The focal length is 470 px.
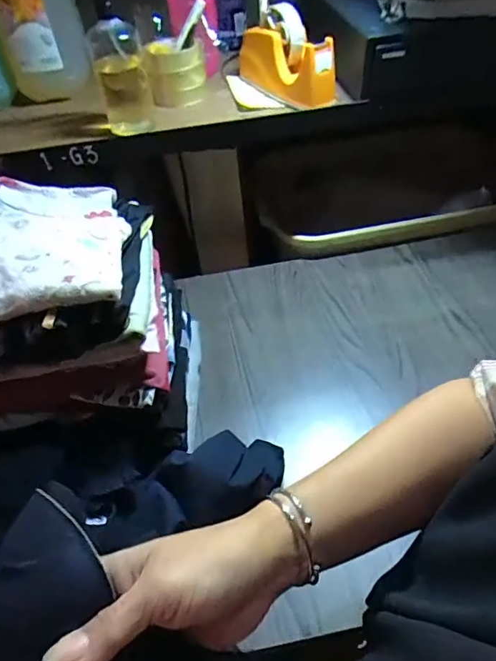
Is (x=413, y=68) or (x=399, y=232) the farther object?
(x=399, y=232)

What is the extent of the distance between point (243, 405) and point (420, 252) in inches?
19.38

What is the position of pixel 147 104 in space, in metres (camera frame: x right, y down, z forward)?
(-0.155, -0.349, 0.725)

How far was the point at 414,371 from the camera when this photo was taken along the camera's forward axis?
73.0 centimetres

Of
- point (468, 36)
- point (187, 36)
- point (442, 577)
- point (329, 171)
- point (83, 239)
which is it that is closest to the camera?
point (442, 577)

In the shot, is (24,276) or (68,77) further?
(68,77)

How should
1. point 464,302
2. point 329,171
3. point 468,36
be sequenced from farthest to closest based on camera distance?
point 329,171
point 464,302
point 468,36

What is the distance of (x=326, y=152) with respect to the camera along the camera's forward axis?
105.1cm

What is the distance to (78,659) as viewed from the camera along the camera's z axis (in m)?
0.21

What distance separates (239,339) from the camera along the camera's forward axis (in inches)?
30.31

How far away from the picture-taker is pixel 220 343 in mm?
764

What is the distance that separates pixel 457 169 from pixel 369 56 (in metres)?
0.53

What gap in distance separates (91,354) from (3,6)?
1.920ft

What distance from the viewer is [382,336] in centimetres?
77.5

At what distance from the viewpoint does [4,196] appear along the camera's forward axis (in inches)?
19.62

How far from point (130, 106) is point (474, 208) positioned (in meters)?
0.64

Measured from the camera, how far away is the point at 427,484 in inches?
12.20

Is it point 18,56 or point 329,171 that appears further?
point 329,171

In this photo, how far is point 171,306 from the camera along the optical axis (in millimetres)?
624

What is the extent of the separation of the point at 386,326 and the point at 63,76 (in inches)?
27.02

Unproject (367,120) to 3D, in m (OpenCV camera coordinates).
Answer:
(0.198, -0.347, 0.773)

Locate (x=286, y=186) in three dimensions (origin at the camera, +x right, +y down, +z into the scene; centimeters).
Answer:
(9.9, -36.5, 119.2)

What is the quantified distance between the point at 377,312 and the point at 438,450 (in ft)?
1.69
